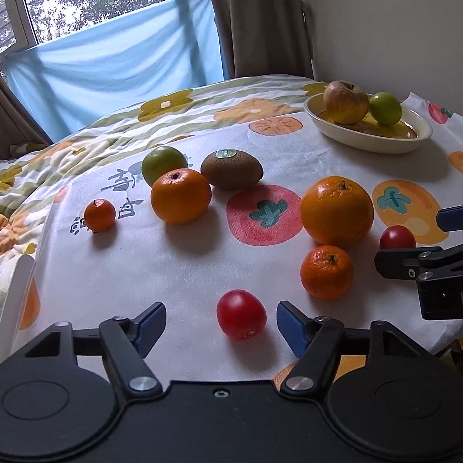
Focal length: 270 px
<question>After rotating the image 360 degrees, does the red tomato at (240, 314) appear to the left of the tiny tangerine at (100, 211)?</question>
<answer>no</answer>
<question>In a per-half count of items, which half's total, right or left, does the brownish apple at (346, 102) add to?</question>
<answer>right</answer>
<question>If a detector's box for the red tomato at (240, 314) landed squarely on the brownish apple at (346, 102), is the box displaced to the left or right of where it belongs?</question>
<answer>right</answer>
